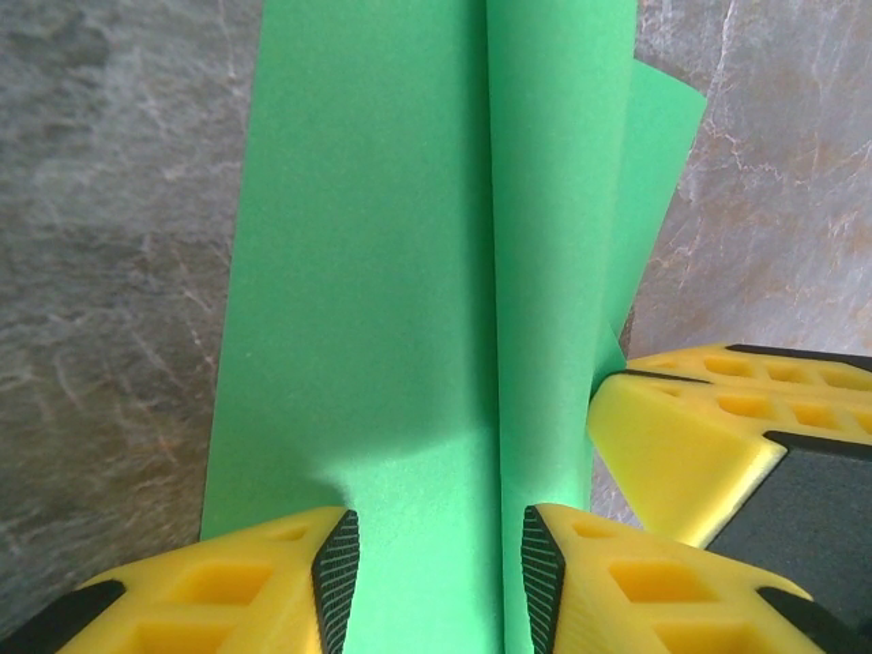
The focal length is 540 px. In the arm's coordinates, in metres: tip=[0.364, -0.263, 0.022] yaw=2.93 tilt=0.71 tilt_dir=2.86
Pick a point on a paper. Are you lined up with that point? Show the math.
Paper: pixel (410, 273)
Where the gripper would land if lowered straight down: (410, 502)
Error right in the picture ≈ 0.004 m
Error up in the picture ≈ 0.044 m
Picture right, in the arm's axes = (cos(yaw), sin(yaw)) = (cos(2.93), sin(2.93)) = (-0.978, 0.210)
Picture up, in the arm's axes = (-sin(yaw), cos(yaw)) = (-0.210, -0.978)
Move = error right × picture right + error up × picture up = 0.004 × (-0.978, 0.210) + 0.044 × (-0.210, -0.978) = (-0.013, -0.042) m
Goal = tip + move = (0.364, -0.263) + (-0.013, -0.042) = (0.351, -0.305) m
Length of the move = √((-0.013)² + (-0.042)²) = 0.044 m
Lined up (within 0.02 m)? 0.044 ≥ 0.02, so no
